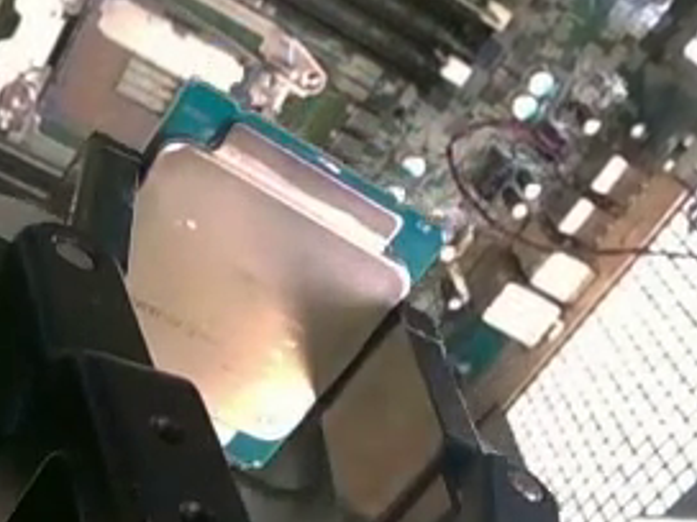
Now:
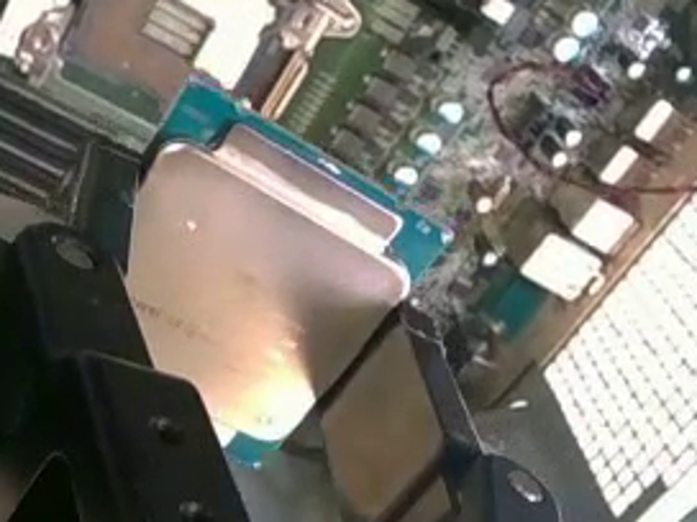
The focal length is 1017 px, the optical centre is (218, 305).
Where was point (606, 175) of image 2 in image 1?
[564, 225]
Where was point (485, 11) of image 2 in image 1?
[444, 73]
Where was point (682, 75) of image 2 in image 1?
[637, 131]
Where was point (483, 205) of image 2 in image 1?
[447, 254]
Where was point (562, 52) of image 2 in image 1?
[520, 110]
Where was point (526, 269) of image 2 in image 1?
[488, 316]
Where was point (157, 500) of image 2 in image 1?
on the gripper
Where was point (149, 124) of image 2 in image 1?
hidden
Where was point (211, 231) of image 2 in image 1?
moved
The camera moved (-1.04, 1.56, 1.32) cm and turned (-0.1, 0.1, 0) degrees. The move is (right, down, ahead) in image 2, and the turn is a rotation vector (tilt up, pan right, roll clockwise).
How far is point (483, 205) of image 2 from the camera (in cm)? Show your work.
Match in image 1: (447, 254)
Lens distortion: small
Without the rotation = (447, 254) rotated by (0.1, -0.1, 0) degrees = (445, 252)
Disparity in y = 252 − 205 = 47 px
Pixels from centre = 252 − 305 = -53 px
Depth = (focal length × move down − pixels from centre × move ahead) / disparity = (1017 × 1.56 − (-53) × 1.32) / 47 = (1586.52 − (-69.96)) / 47 = 1656.48 / 47 = 35.2 cm
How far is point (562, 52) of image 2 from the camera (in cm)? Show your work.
Match in image 1: (520, 110)
Lens distortion: small
Without the rotation = (520, 110) rotated by (0.1, -0.1, 0) degrees = (518, 108)
Disparity in y = 108 − 52 = 56 px
Pixels from centre = 108 − 305 = -197 px
Depth = (focal length × move down − pixels from centre × move ahead) / disparity = (1017 × 1.56 − (-197) × 1.32) / 56 = (1586.52 − (-260.04)) / 56 = 1846.56 / 56 = 33.0 cm
